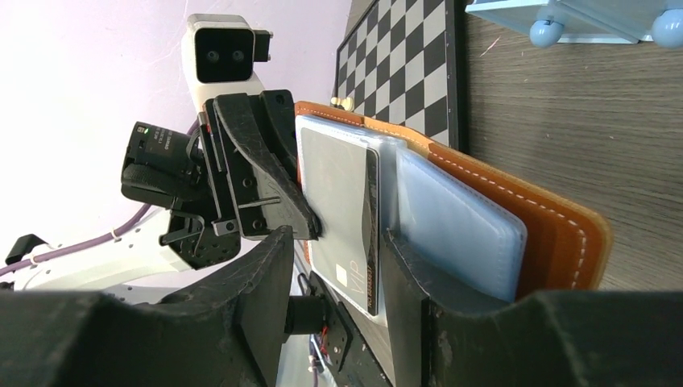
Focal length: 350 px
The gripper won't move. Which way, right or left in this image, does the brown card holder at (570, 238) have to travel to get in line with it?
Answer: left
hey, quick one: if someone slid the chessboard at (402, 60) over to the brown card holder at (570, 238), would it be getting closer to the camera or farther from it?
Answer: closer
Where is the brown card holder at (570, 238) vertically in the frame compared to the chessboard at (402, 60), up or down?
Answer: down
